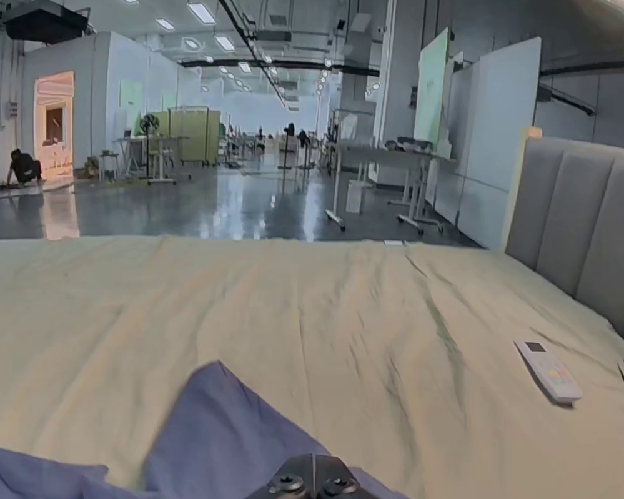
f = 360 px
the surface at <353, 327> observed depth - 1.6ft
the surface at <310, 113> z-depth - 22.2ft
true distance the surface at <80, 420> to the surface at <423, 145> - 11.9ft
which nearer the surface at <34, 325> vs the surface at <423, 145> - the surface at <34, 325>
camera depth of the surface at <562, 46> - 19.0ft
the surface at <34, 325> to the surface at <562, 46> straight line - 30.4ft
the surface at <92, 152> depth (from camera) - 19.3ft
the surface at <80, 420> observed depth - 0.9ft
